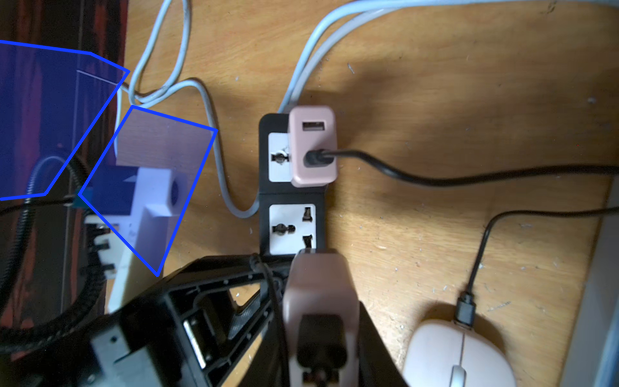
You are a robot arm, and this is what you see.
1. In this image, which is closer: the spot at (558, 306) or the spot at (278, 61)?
the spot at (558, 306)
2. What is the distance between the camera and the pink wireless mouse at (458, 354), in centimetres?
~12.7 cm
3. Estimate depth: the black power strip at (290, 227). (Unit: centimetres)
~14.7 cm
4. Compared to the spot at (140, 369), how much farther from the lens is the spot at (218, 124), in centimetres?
~15.5 cm
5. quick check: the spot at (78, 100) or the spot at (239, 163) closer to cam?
the spot at (239, 163)
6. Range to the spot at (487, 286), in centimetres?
~13.4 cm
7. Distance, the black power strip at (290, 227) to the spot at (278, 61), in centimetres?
~16.2 cm
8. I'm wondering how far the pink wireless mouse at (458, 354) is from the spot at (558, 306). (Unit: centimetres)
~5.8 cm
